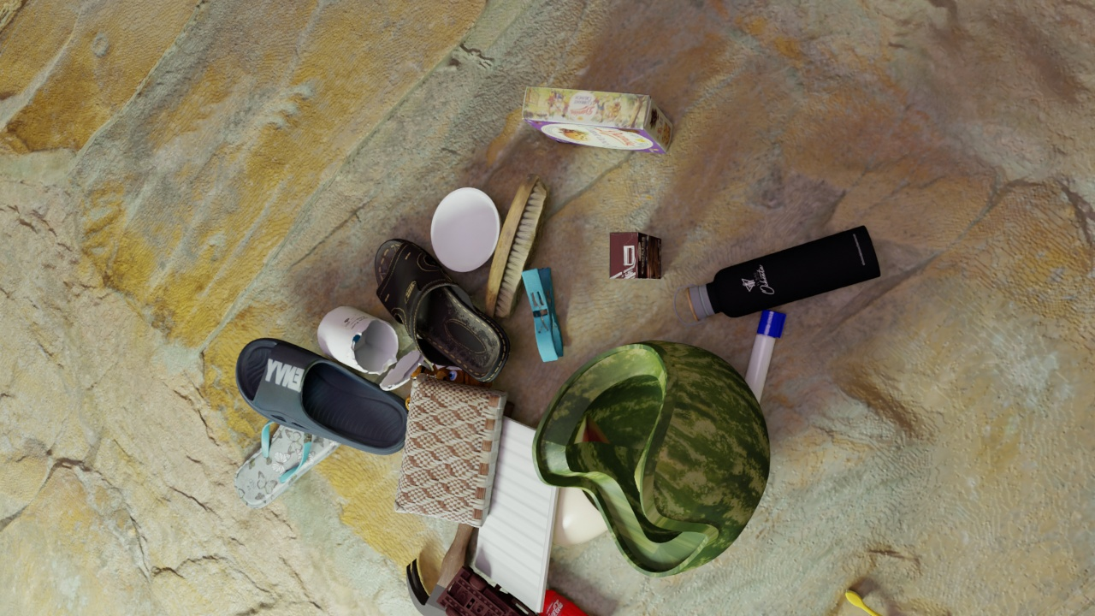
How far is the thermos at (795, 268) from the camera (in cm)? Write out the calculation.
Edges: (688, 304), (874, 248)
Real size across the line of sight ≈ 22.7 cm
Size in the image = √((874 - 688)² + (304 - 248)²) = 194 px
Focal length ≈ 780 px
Distance = focal length · real size / size in the image = 780 · 22.7 / 194 = 91.3 cm
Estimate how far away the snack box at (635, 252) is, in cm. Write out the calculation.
Edges: (609, 255), (661, 255)
Real size across the line of sight ≈ 6.1 cm
Size in the image = 661 - 609 = 52 px
Distance = focal length · real size / size in the image = 780 · 6.1 / 52 = 91.5 cm
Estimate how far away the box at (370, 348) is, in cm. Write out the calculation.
Edges: (323, 317), (413, 373)
Real size across the line of sight ≈ 14.2 cm
Size in the image = √((413 - 323)² + (373 - 317)²) = 106 px
Distance = focal length · real size / size in the image = 780 · 14.2 / 106 = 104.5 cm
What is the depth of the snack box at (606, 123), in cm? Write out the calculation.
Edges: (521, 112), (673, 126)
Real size across the line of sight ≈ 18.1 cm
Size in the image = √((673 - 521)² + (126 - 112)²) = 153 px
Distance = focal length · real size / size in the image = 780 · 18.1 / 153 = 92.3 cm
